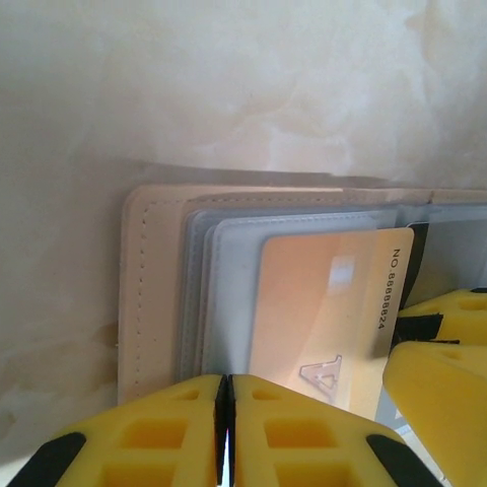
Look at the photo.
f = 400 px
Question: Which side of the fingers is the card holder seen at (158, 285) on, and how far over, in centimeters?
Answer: 1.4 centimetres to the left

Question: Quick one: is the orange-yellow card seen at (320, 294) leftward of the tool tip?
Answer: no

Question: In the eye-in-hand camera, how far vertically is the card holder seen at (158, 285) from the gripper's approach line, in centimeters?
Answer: 2.7 centimetres up

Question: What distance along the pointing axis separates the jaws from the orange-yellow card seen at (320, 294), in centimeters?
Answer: 1.7 centimetres

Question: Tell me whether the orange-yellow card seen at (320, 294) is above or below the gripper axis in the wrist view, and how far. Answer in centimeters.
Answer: 1.7 centimetres up

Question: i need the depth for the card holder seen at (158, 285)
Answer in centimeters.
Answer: 8.4 centimetres

